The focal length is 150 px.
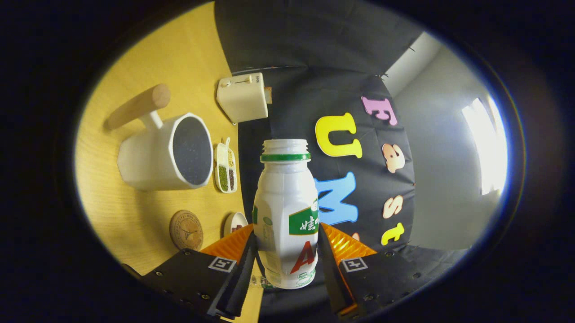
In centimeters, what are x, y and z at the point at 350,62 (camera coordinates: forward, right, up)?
(90.9, 52.3, 107.7)

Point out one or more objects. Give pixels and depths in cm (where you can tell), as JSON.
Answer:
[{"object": "printed label", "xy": [304, 221], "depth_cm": 10.1}, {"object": "square black-and-white marker", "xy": [222, 264], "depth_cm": 6.0}, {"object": "tabletop", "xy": [134, 215]}, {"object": "white cup", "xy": [166, 154], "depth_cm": 7.6}, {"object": "uncapped white bottle", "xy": [285, 215], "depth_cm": 9.8}, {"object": "round wooden coaster", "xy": [185, 230], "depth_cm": 15.9}]

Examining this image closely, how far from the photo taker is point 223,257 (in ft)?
0.242

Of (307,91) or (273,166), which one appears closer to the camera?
(273,166)

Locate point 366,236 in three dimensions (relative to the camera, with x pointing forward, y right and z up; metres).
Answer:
(0.797, 0.505, -0.536)

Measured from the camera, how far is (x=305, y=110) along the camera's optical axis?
909 millimetres

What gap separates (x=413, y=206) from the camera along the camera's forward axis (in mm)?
891

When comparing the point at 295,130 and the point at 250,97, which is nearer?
the point at 250,97

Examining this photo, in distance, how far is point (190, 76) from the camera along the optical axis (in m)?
0.221

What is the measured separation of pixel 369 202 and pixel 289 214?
3.023ft

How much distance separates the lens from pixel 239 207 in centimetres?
48.4

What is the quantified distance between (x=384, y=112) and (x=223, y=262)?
1407 mm

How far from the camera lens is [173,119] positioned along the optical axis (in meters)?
0.087

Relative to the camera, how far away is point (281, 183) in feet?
0.334

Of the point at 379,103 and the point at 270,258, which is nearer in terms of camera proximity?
the point at 270,258

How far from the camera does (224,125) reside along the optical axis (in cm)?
49.9

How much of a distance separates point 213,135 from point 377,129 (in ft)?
3.543

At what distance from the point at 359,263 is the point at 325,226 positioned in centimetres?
6.5
